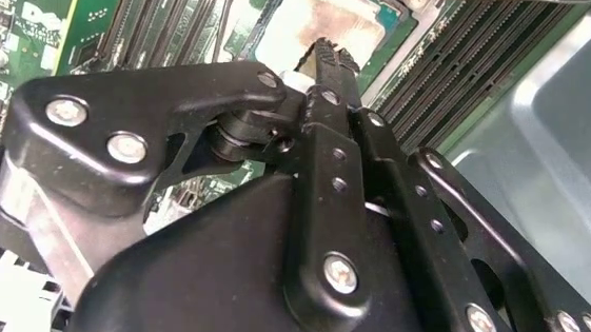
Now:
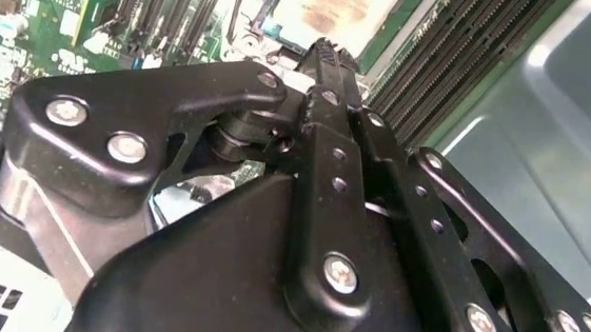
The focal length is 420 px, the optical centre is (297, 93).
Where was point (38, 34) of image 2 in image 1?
[18, 68]
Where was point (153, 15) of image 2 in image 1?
[134, 51]
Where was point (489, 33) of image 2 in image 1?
[476, 70]
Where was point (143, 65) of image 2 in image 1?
hidden
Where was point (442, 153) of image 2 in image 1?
hidden
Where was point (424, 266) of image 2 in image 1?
on the gripper
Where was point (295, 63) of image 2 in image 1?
hidden
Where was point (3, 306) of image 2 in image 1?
out of view
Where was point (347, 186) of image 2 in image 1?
on the gripper
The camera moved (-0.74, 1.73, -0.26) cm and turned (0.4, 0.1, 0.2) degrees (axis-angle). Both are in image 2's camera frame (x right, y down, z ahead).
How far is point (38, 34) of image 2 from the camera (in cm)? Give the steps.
Match in image 1: (18, 68)
Lens distortion: small
Corrected for the turn = (18, 68) rotated by (-0.4, -0.1, -0.2) degrees = (17, 72)
Disparity in y = 72 - 34 = 38 px
Pixels from centre = 72 - 93 = -21 px
Depth = (focal length * move down - pixels from centre * move ahead) / disparity = (420 * 1.73 - (-21) * (-0.26)) / 38 = (726.6 - 5.46) / 38 = 721.14 / 38 = 19.0 cm
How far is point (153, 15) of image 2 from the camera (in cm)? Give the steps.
Match in image 1: (134, 51)
Lens distortion: small
Corrected for the turn = (134, 51) rotated by (-0.4, -0.1, -0.2) degrees = (133, 55)
Disparity in y = 55 - 15 = 40 px
Pixels from centre = 55 - 93 = -38 px
Depth = (focal length * move down - pixels from centre * move ahead) / disparity = (420 * 1.73 - (-38) * (-0.26)) / 40 = (726.6 - 9.88) / 40 = 716.72 / 40 = 17.9 cm
